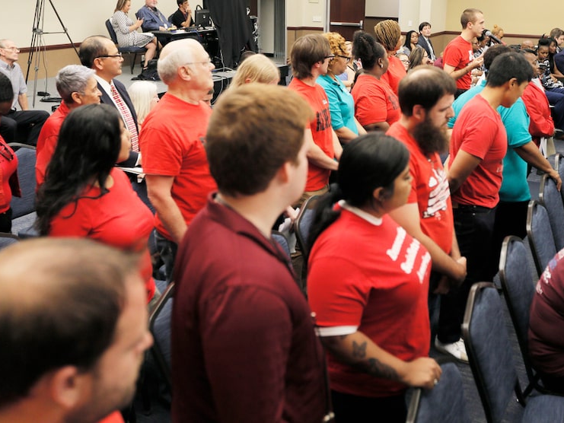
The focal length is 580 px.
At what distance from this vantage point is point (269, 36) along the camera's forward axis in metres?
13.1

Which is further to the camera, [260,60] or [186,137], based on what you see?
[260,60]

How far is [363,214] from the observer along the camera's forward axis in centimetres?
151

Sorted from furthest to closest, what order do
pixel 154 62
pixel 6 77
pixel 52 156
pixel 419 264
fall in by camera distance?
pixel 154 62, pixel 6 77, pixel 52 156, pixel 419 264

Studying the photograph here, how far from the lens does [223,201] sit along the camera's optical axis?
3.54 ft

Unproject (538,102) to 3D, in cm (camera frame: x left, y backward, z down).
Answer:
(-196, -451, -84)

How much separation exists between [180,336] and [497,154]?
2.00m

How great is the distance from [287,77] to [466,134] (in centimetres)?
905

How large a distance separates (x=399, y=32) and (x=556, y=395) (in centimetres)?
331

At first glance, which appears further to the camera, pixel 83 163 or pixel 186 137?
pixel 186 137

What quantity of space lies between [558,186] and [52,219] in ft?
8.77

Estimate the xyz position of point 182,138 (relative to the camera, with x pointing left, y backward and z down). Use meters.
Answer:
(0.37, -2.16, -0.27)

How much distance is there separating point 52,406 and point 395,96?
3.86 meters

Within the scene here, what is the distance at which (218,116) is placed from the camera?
106 cm

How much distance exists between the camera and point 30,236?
2480mm

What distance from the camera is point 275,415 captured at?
0.98m

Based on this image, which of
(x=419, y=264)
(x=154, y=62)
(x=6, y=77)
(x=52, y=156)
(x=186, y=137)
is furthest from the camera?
(x=154, y=62)

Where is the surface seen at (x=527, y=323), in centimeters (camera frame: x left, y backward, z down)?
(-89, -213, 41)

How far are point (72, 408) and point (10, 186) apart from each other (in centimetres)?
252

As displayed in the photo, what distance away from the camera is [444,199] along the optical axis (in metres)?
2.15

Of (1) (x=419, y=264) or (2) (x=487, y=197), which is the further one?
(2) (x=487, y=197)

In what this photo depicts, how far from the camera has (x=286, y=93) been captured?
3.57ft

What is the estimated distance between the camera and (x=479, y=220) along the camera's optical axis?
267 centimetres
